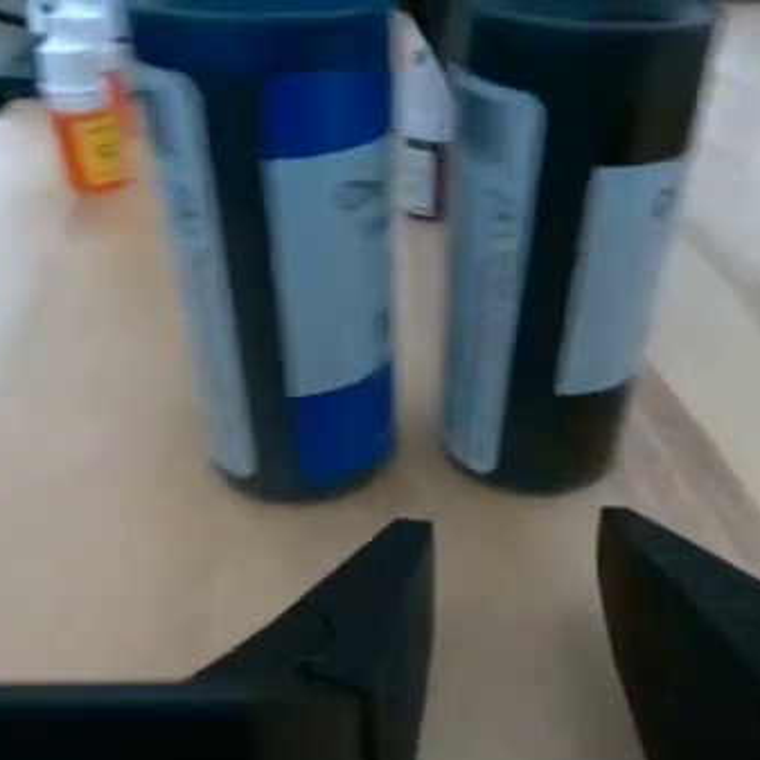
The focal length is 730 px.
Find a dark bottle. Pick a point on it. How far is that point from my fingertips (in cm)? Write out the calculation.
Where the fingertips would meet: pixel (519, 534), depth ~ 10.9 cm
Dark bottle: pixel (569, 249), depth ~ 9.8 cm
Ahead = object depth - fingertip depth = 9.8 - 10.9 = -1.1 cm
Right of the fingertips ~ 0.6 cm
Down from the fingertips ~ -4.0 cm
Distance = sqrt(ahead**2 + right**2 + down**2) = sqrt((-1.1)**2 + 0.6**2 + (-4.0)**2) = 4.2 cm
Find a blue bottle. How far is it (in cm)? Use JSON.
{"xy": [285, 249], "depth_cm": 9.8}
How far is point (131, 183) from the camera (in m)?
0.237
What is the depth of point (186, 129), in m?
0.090
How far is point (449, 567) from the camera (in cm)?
11.7
